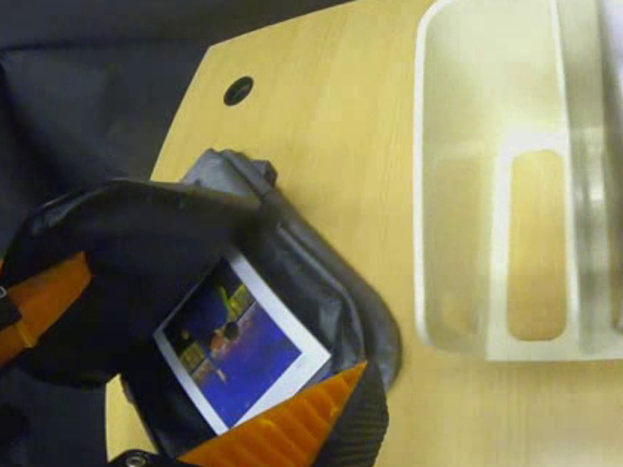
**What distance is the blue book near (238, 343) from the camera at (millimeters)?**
451 millimeters

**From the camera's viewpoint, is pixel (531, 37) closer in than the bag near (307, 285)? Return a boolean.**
True

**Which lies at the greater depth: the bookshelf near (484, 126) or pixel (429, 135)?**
The bookshelf near (484, 126)

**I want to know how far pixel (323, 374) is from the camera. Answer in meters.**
0.388 meters

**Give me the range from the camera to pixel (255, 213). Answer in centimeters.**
49.0 centimeters

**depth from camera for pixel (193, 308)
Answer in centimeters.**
50.5 centimeters

